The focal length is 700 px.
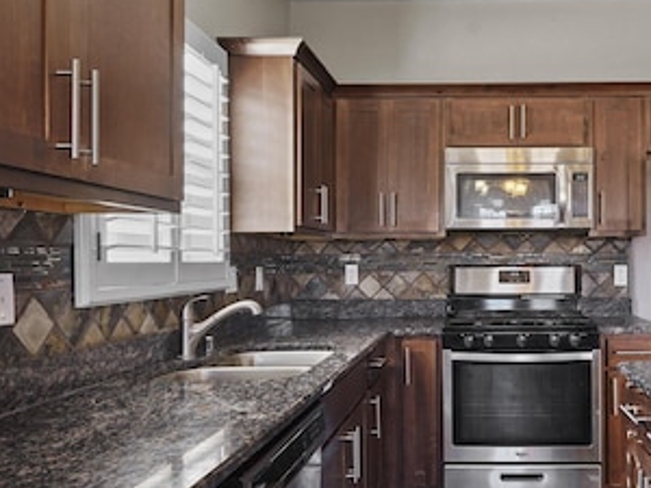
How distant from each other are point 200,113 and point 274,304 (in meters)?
1.33

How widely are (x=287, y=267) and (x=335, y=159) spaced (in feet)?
2.32

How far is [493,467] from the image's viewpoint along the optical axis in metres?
3.39

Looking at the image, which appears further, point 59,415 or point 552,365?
point 552,365

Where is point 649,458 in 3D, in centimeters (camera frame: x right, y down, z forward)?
(91, 61, 183)

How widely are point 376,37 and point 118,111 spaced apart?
9.35 feet

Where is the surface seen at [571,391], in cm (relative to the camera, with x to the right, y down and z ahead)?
(122, 74, 333)

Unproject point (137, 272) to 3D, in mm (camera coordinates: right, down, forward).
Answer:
(-572, 94, 2387)

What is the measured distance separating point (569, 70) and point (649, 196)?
87cm

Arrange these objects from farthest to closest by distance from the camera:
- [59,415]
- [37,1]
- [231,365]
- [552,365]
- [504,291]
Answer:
[504,291] > [552,365] > [231,365] > [59,415] > [37,1]

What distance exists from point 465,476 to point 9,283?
239 centimetres

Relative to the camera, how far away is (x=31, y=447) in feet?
4.71

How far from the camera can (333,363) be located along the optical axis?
2.42 meters

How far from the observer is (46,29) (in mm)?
1344

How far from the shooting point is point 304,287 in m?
4.25

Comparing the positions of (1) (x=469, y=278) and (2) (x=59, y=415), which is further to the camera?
(1) (x=469, y=278)

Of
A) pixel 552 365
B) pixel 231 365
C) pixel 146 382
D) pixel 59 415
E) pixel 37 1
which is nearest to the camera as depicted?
pixel 37 1

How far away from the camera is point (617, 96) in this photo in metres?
3.69

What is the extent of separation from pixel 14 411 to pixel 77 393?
0.77ft

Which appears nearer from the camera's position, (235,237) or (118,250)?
(118,250)

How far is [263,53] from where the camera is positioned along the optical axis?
3.20 metres

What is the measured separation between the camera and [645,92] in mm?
3657

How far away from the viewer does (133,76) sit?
1.66 m
